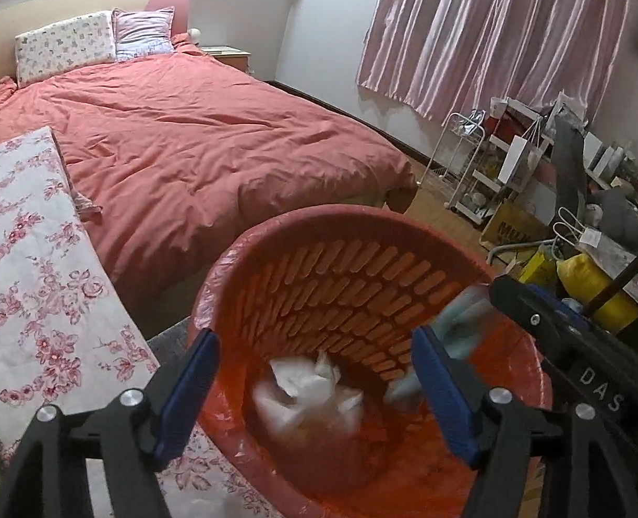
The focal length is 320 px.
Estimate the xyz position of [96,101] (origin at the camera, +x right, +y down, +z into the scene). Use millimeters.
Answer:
(-896, -630, 949)

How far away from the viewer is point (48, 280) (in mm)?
146

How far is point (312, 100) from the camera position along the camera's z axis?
8.833 ft

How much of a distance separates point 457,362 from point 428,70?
2356mm

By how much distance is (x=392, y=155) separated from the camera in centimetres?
107.4

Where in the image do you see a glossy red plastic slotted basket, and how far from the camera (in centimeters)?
(349, 290), 34.2 centimeters

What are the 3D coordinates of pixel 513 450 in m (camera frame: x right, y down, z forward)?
(0.044, 0.044, 0.054)

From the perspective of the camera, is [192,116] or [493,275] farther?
[192,116]

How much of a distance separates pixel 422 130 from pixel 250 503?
2.48 meters

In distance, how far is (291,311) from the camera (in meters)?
0.33

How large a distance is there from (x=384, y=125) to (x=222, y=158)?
198.2 cm

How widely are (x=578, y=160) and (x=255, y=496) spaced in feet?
3.94

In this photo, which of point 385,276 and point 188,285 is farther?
point 188,285

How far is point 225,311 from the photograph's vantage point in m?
0.19

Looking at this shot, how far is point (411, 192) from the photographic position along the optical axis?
119.0cm

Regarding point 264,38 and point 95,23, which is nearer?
point 95,23

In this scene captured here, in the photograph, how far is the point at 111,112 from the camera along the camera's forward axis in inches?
35.28

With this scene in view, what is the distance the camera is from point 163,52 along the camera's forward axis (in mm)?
1553
